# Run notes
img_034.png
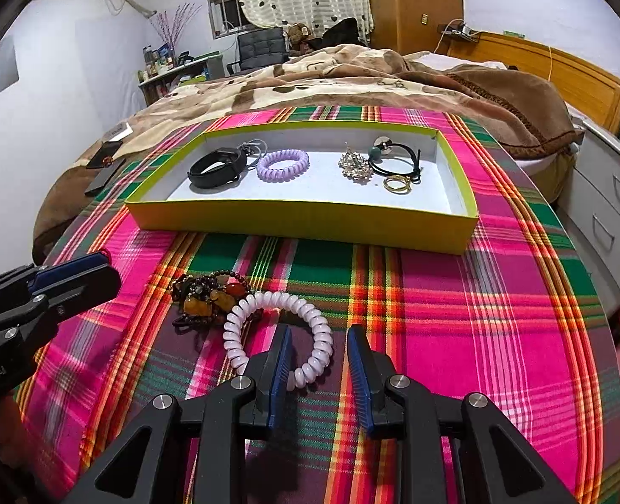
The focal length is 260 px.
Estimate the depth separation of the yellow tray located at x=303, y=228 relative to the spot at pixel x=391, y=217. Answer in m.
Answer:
0.024 m
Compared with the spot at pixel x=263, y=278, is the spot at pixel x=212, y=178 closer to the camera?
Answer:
Nope
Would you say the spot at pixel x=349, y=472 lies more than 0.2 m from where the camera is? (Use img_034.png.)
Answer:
Nope
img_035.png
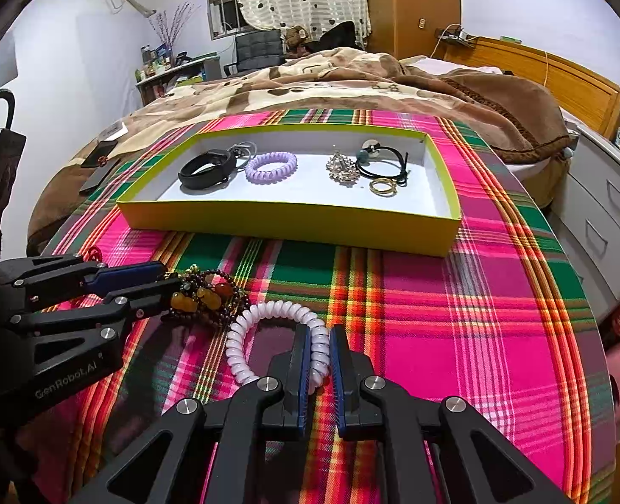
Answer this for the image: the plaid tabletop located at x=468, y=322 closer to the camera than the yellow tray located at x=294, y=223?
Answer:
Yep
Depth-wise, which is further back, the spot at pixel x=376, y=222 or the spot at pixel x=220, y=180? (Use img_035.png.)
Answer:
The spot at pixel x=220, y=180
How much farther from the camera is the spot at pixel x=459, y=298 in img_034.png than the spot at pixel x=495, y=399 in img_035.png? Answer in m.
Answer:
0.041 m
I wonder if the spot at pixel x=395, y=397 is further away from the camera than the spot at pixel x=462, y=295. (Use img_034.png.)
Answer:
Nope
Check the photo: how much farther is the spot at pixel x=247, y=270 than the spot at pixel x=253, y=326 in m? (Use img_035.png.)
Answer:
0.029 m
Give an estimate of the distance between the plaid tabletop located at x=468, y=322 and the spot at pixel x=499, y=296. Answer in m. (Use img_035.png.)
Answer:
0.035 m
